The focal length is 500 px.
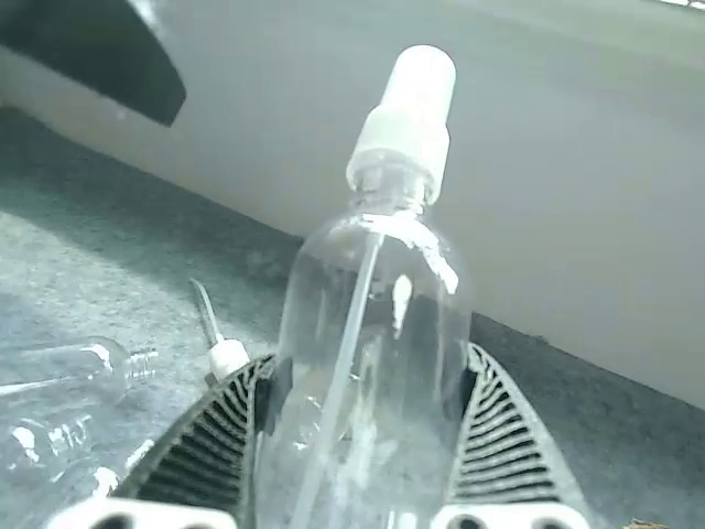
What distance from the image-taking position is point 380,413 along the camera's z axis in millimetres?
108

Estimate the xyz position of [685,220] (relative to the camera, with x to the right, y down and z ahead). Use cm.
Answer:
(23.9, -3.3, 37.2)

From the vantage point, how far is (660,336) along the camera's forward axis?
405 millimetres

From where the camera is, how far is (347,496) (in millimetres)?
105

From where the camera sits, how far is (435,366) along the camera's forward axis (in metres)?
0.11

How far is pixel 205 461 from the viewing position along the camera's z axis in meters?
0.09

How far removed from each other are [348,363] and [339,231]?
3.1cm

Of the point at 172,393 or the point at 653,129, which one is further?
the point at 653,129

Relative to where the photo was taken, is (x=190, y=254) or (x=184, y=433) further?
(x=190, y=254)

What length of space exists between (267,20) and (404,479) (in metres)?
0.45

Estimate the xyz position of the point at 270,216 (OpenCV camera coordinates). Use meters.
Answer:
(-0.101, -0.051, 0.522)

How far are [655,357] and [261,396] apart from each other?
0.40m

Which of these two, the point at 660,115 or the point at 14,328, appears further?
the point at 660,115

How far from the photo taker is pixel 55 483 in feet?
0.74

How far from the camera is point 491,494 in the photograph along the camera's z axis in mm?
83

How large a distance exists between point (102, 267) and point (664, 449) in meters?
0.44

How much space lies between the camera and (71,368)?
24.8 cm

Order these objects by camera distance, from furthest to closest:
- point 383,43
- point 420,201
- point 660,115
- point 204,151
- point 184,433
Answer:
point 204,151, point 383,43, point 660,115, point 420,201, point 184,433

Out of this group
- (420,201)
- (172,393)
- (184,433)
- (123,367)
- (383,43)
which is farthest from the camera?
(383,43)

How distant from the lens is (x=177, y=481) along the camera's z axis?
0.264ft

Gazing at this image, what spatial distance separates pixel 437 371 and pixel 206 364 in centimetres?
24.2

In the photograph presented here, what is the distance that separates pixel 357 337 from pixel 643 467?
1.043ft

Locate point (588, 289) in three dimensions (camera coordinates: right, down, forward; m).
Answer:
(0.186, 0.020, 0.416)
